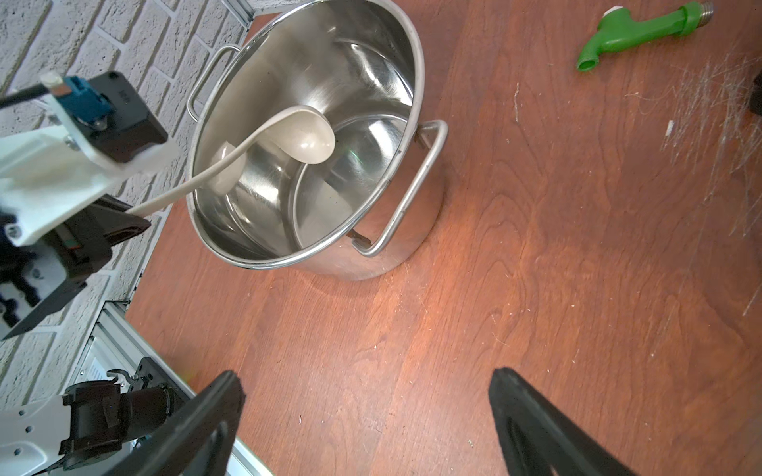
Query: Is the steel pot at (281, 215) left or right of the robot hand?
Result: Left
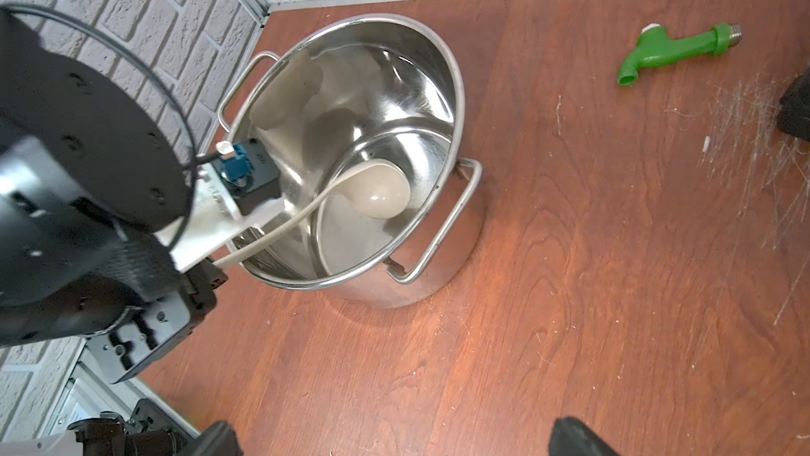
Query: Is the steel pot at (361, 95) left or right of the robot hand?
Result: Left
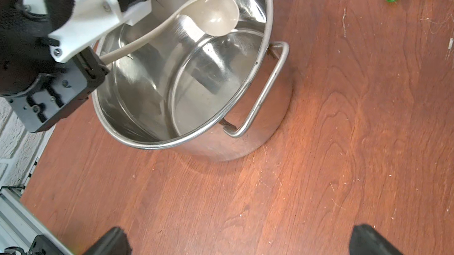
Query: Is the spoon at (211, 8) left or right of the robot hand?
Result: Left
